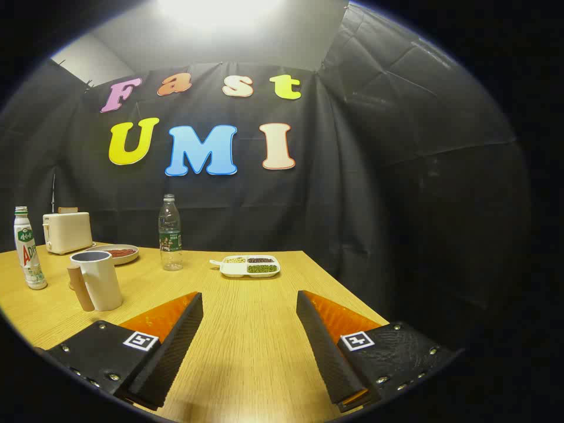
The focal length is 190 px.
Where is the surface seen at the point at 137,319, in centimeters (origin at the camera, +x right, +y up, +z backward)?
(-8.5, -7.6, -7.4)

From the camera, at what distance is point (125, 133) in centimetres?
72.2

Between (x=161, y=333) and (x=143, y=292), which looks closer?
(x=161, y=333)

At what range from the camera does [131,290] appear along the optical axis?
25.8 cm

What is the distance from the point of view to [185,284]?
0.342m

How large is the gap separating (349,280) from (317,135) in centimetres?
86.0

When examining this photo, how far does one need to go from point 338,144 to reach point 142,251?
41.24 inches

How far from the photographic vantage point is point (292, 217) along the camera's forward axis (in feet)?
3.135

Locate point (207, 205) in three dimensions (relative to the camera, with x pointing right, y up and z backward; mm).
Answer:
(-349, 32, -856)

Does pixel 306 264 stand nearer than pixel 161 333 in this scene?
No

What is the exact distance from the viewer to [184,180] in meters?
0.827

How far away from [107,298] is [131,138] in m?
0.998

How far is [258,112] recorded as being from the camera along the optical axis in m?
0.927

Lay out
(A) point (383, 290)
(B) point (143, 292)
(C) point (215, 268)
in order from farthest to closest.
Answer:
(A) point (383, 290), (C) point (215, 268), (B) point (143, 292)

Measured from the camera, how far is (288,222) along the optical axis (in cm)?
95.1

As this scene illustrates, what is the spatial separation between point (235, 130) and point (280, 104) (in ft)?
1.099

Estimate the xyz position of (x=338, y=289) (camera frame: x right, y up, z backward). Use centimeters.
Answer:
(11.8, -17.4, -34.3)

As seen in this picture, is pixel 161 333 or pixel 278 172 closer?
pixel 161 333

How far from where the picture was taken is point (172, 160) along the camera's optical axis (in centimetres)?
80.8

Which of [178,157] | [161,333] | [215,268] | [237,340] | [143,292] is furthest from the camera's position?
[178,157]

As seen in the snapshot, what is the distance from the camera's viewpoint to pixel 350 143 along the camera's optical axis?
0.843 m

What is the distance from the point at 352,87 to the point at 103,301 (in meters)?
1.215

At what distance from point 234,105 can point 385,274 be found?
47.25 inches
